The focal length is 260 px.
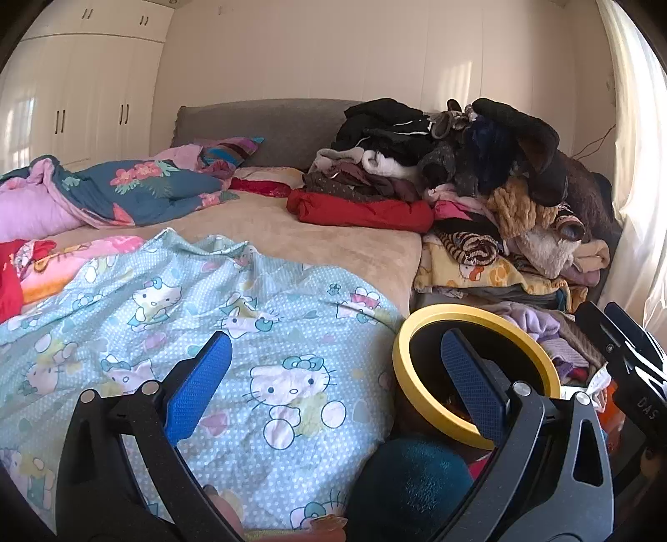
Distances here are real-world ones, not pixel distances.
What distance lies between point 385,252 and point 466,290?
0.42m

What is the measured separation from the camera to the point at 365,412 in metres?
0.25

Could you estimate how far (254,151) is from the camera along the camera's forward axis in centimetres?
156.3

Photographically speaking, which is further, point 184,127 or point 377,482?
point 184,127

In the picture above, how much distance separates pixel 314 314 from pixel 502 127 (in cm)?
93.8

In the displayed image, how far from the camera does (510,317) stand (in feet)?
2.04

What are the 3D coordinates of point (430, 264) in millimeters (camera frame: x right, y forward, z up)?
(352, 888, 1)

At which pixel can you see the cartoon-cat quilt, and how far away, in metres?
[200, 316], 0.340 metres

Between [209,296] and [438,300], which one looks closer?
[209,296]

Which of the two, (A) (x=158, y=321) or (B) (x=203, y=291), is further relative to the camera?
(B) (x=203, y=291)

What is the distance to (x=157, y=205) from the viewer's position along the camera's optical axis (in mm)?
723

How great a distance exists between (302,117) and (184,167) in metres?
0.81

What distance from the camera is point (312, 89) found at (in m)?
1.55

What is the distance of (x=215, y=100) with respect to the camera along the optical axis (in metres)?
1.77

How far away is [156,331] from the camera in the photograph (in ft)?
0.93

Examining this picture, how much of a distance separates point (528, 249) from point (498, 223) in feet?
0.49

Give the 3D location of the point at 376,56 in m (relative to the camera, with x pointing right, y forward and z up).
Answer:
(0.298, 1.324, 1.437)

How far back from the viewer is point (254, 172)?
1.43 meters
